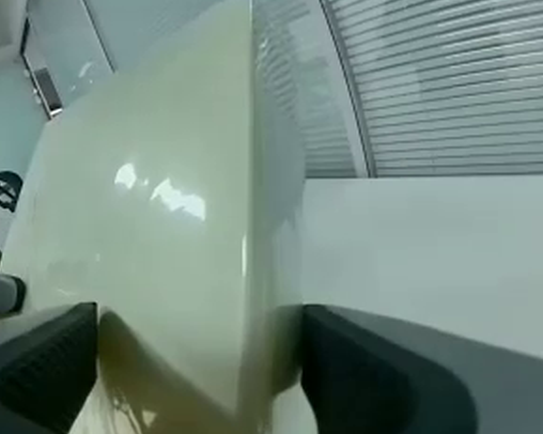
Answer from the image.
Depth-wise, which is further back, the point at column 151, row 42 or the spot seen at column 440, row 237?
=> The point at column 151, row 42
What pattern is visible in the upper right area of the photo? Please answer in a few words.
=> Horizontal stripes
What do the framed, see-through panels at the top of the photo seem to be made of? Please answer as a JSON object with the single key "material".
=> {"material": "glass"}
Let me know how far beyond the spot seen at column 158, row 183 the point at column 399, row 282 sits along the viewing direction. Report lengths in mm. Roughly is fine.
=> 305 mm
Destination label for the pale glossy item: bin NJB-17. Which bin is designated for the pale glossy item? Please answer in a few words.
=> Bin NJB-17
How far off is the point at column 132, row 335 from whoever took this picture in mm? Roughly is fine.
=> 97 mm
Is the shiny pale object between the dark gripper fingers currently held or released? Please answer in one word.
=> Held
